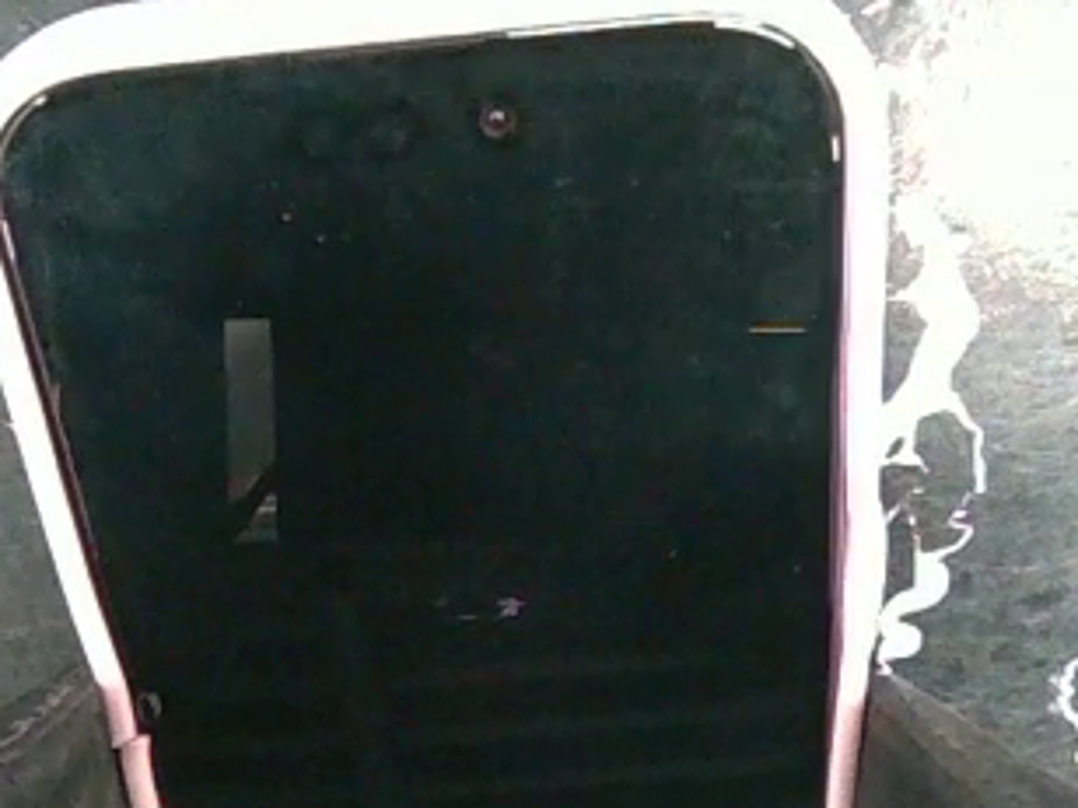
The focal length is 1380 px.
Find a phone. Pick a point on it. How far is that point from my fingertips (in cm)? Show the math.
Where the fingertips would meet: pixel (489, 703), depth ≈ 14.9 cm
Phone: pixel (435, 313), depth ≈ 12.1 cm
Forward = object depth - fingertip depth = 12.1 - 14.9 = -2.8 cm
Right of the fingertips ≈ -0.4 cm
Down from the fingertips ≈ -3.8 cm
Distance = √(forward² + right² + down²) = √((-2.8)² + (-0.4)² + (-3.8)²) = 4.7 cm
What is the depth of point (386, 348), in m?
0.122
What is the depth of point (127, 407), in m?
0.125
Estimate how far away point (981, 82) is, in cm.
11.6
